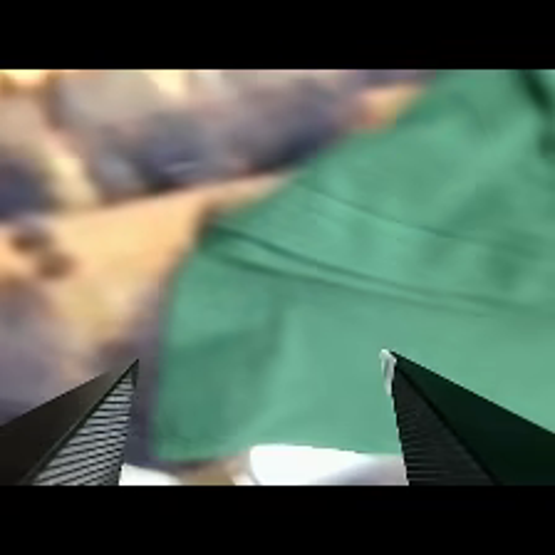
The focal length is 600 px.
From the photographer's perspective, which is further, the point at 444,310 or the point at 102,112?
the point at 444,310

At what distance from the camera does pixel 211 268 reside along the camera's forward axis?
0.238 meters

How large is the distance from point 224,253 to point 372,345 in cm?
8.8

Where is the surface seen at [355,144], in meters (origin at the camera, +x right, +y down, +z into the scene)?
(0.039, -0.057, 0.237)

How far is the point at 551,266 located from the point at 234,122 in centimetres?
18.0

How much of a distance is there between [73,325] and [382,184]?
137 mm

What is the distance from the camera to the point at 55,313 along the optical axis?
0.226m

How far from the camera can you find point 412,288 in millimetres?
273

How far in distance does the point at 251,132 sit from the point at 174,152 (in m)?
0.030

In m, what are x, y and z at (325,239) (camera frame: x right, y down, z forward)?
(0.028, -0.020, 0.249)

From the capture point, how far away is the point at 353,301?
0.265m

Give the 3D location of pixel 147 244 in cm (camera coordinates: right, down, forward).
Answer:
(-4.2, -1.6, 22.6)

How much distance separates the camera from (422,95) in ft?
0.782

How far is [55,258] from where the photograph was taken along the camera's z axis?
0.218 m

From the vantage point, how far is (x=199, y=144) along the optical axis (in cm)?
21.8

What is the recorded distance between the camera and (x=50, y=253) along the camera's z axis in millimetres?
217

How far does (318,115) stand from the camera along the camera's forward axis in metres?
0.228

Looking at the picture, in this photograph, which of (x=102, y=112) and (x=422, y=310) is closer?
(x=102, y=112)

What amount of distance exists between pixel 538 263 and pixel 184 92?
0.632 ft

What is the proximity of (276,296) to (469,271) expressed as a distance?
97mm
